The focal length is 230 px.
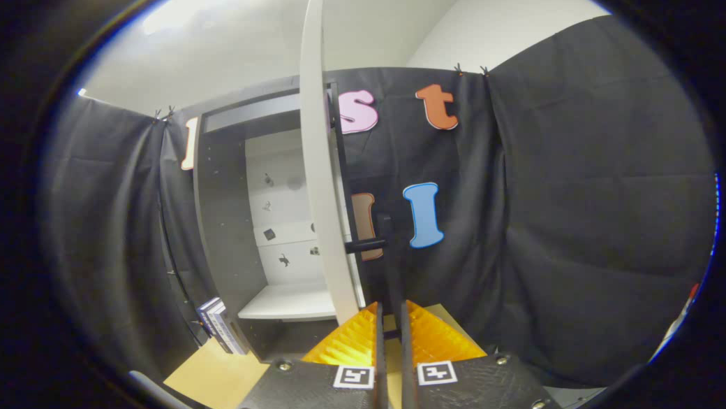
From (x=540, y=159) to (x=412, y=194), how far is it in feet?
2.072

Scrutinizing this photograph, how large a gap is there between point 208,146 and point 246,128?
0.130 metres

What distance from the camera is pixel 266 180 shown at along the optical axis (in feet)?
2.526

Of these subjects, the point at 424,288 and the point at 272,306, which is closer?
the point at 272,306

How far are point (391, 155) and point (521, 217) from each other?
2.388 ft

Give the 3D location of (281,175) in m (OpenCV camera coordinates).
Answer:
(-0.290, -0.120, 0.773)

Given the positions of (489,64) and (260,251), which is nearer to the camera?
(260,251)

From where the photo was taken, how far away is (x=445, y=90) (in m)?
1.003

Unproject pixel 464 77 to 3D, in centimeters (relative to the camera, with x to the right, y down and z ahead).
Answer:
(53.4, -82.7, 99.7)

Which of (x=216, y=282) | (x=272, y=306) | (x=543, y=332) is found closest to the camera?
(x=216, y=282)

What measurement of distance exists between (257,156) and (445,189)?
2.707ft

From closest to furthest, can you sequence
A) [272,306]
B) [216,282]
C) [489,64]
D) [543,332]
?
[216,282] < [272,306] < [543,332] < [489,64]

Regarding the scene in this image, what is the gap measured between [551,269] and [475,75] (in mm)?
1239

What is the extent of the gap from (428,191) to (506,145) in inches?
20.72

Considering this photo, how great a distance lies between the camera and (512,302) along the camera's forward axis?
0.983 m

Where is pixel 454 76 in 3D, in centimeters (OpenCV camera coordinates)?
(47.0, -81.9, 100.0)

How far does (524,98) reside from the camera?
773mm

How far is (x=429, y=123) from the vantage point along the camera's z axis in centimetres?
100.1

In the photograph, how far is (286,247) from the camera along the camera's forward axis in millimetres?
763

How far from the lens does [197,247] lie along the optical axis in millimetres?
884

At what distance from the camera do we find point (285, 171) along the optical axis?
774 millimetres

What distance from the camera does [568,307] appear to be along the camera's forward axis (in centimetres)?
57.5

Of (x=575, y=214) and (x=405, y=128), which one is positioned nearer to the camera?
(x=575, y=214)
